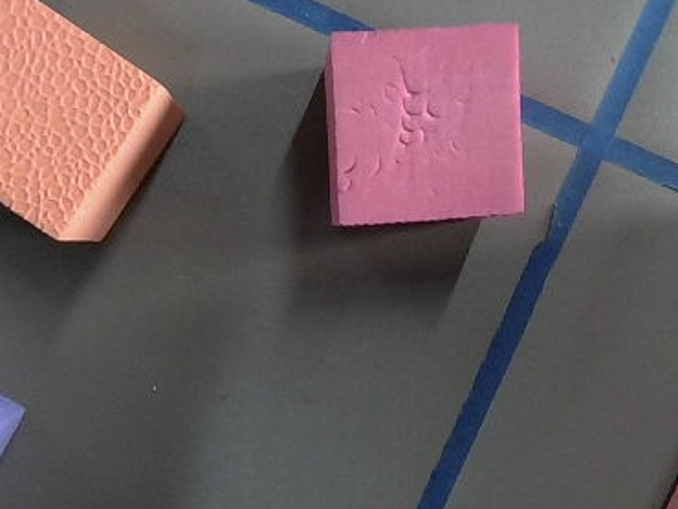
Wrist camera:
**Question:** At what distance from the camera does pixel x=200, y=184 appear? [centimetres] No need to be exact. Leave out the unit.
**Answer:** 33

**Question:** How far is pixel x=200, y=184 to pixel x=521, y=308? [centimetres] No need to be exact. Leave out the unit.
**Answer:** 13

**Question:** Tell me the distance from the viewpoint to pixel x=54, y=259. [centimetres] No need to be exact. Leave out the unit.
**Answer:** 32

